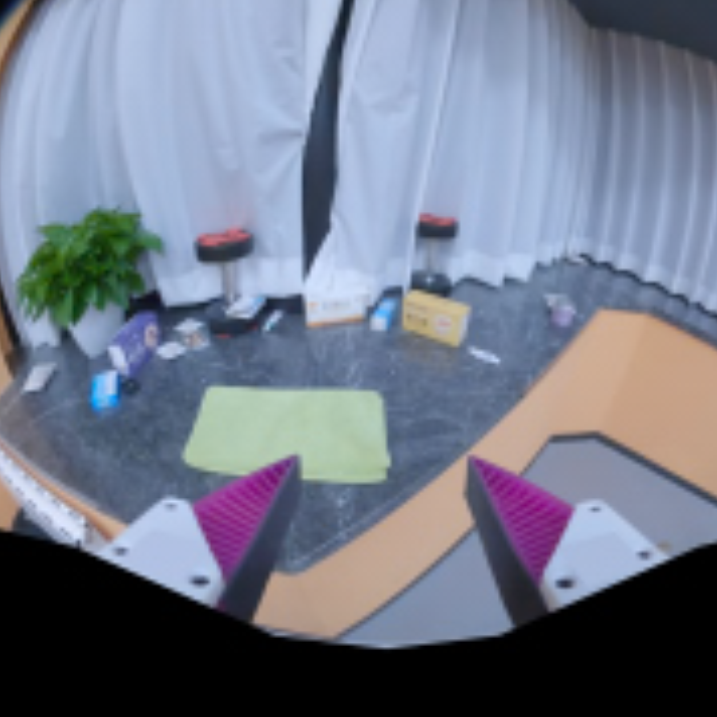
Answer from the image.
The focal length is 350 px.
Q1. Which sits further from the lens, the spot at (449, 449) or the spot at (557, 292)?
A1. The spot at (557, 292).

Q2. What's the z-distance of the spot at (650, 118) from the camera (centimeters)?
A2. 101.2 centimeters.

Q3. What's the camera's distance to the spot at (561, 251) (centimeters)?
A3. 158.2 centimeters.

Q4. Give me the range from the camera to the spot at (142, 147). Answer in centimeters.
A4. 62.3 centimeters.

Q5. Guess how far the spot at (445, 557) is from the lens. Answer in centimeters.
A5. 121.2 centimeters.

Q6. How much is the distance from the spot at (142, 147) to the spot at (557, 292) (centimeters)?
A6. 152.6 centimeters.

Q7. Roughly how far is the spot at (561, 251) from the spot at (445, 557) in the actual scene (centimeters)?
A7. 159.2 centimeters.

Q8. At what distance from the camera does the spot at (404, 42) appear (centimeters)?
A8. 60.7 centimeters.

